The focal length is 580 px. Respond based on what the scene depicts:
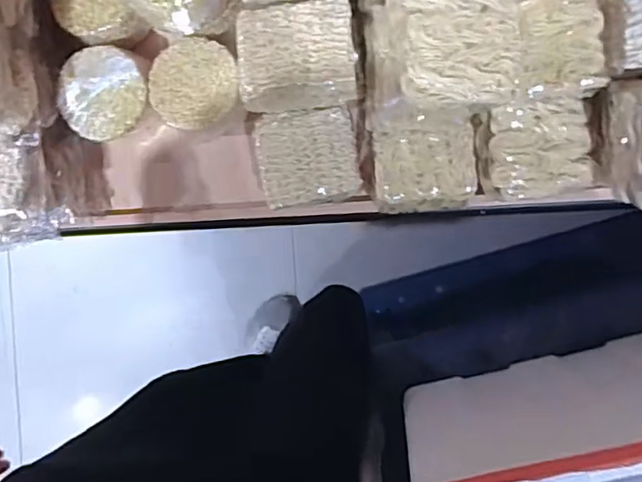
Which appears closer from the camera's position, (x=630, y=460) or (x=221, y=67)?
(x=630, y=460)

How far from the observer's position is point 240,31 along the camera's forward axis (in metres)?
0.600

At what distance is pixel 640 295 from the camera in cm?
78.9

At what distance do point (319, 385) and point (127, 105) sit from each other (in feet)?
1.412

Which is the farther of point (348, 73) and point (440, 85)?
point (348, 73)

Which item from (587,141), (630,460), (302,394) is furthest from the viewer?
(302,394)

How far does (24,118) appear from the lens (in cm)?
64.0

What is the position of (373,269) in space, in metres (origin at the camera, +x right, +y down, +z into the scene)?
(0.125, 0.065, 1.418)

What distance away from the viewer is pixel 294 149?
69.3 cm

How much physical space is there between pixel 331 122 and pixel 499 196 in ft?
0.709

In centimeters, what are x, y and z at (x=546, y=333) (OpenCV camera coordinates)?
(29.0, 11.6, 78.3)

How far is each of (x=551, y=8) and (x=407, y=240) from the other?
2.743ft

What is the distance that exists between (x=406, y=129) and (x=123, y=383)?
4.126 ft

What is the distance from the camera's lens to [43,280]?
151.8 cm

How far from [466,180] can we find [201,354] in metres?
1.094

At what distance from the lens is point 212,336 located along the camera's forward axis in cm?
155.8

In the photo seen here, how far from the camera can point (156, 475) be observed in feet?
2.309

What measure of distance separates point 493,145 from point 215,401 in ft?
1.564

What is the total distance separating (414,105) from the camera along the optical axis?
53.4cm

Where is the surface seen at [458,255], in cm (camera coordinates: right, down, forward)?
(30.9, 2.9, 133.9)

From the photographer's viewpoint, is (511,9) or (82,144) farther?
(82,144)

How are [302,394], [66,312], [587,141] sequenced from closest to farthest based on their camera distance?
[587,141]
[302,394]
[66,312]

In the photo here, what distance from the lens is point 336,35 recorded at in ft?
1.928
